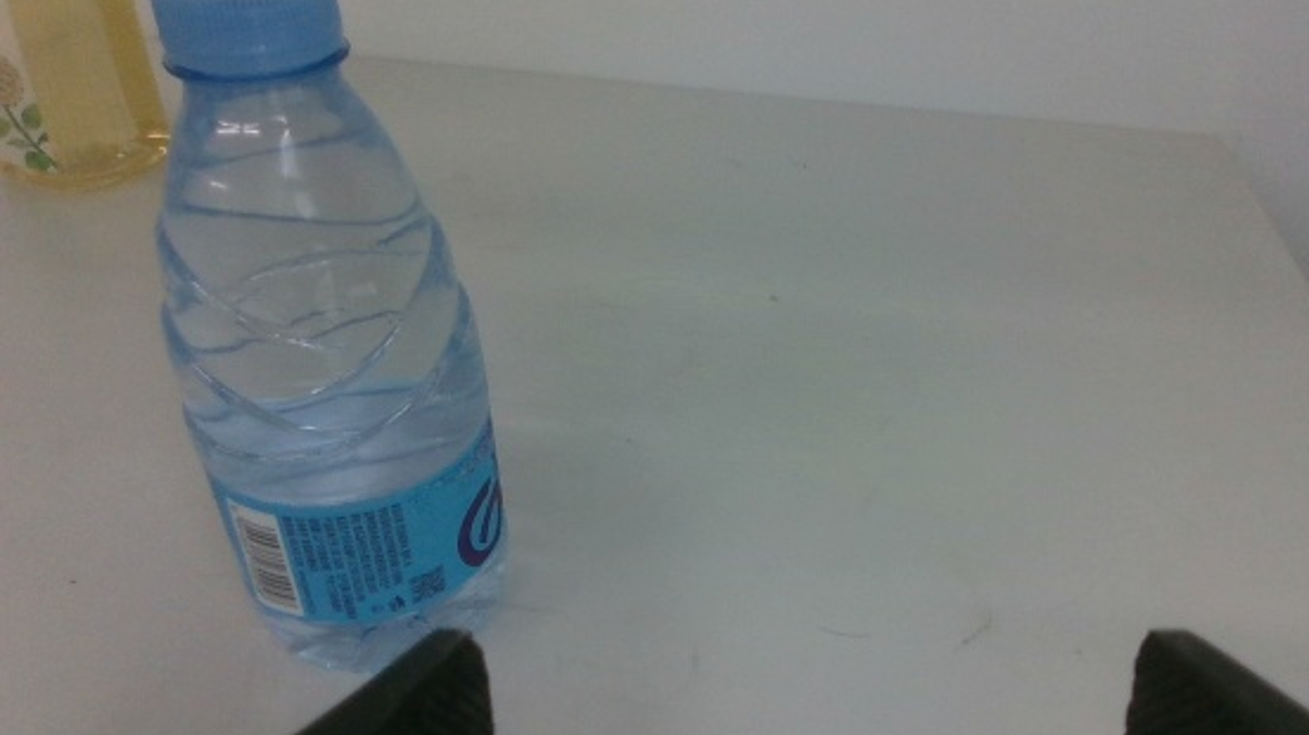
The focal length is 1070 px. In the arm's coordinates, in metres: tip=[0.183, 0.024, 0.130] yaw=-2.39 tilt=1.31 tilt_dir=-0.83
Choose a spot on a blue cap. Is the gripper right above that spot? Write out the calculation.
Blue cap: at (245, 34)
Going straight down, the gripper lands: below the image
Offset right in the image ≈ -0.098 m
Offset up in the image ≈ 0.109 m
Image right, in the arm's axes = (cos(yaw), sin(yaw)) = (cos(-2.39), sin(-2.39)) = (-0.731, -0.683)
Image up, in the arm's axes = (-sin(yaw), cos(yaw)) = (0.683, -0.731)
Move = offset right × image right + offset up × image up = -0.098 × (-0.731, -0.683) + 0.109 × (0.683, -0.731) = (0.146, -0.013) m
New position = tip + move = (0.183, 0.024) + (0.146, -0.013) = (0.329, 0.011) m
Distance to move = √(0.146² + (-0.013)²) = 0.147 m
Lined up (within 0.02 m)? 0.147 ≥ 0.02, so no
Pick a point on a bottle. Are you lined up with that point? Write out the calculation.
Bottle: at (318, 318)
Going straight down, the gripper lands: below the image
Offset right in the image ≈ -0.095 m
Offset up in the image ≈ 0.106 m
Image right, in the arm's axes = (cos(yaw), sin(yaw)) = (cos(-2.39), sin(-2.39)) = (-0.731, -0.683)
Image up, in the arm's axes = (-sin(yaw), cos(yaw)) = (0.683, -0.731)
Move = offset right × image right + offset up × image up = -0.095 × (-0.731, -0.683) + 0.106 × (0.683, -0.731) = (0.142, -0.013) m
New position = tip + move = (0.183, 0.024) + (0.142, -0.013) = (0.325, 0.011) m
Distance to move = √(0.142² + (-0.013)²) = 0.143 m
Lined up (within 0.02 m)? 0.143 ≥ 0.02, so no
